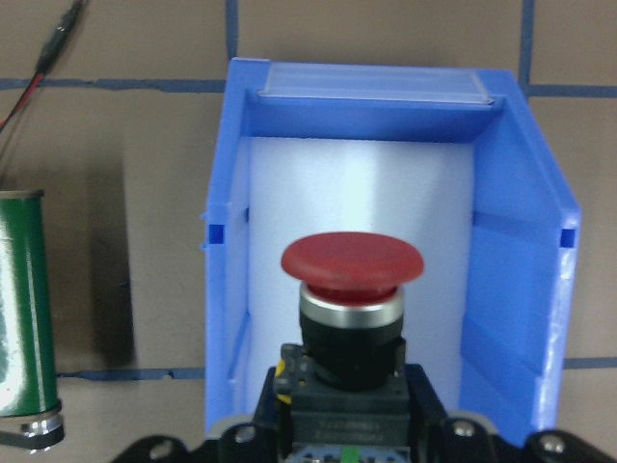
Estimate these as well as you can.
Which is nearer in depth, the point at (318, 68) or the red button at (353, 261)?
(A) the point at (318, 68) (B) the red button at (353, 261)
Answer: B
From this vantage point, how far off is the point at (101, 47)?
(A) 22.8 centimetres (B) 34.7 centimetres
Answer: B
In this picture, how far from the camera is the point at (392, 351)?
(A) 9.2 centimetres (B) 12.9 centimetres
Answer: B
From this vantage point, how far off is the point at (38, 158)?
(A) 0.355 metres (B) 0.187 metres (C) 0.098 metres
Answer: A
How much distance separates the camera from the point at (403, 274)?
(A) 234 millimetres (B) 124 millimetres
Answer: B
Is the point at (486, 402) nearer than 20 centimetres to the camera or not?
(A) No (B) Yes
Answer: A
